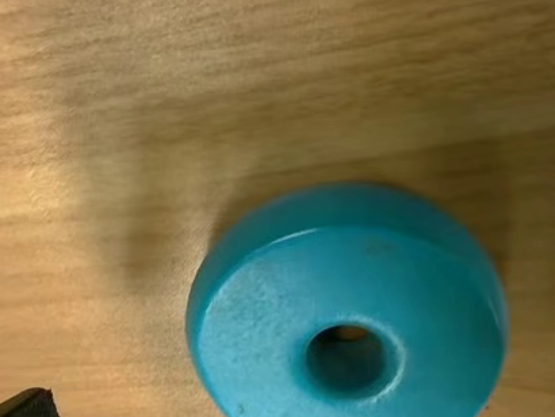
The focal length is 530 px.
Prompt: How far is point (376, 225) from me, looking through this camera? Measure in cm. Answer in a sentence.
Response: In this image, the depth of point (376, 225) is roughly 8.8 cm.

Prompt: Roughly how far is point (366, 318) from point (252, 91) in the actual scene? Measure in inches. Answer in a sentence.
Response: The distance separating point (366, 318) and point (252, 91) is roughly 1.8 in.

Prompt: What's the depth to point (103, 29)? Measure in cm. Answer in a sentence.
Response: Point (103, 29) is at a depth of 9.7 cm.

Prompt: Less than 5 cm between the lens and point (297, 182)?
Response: No.

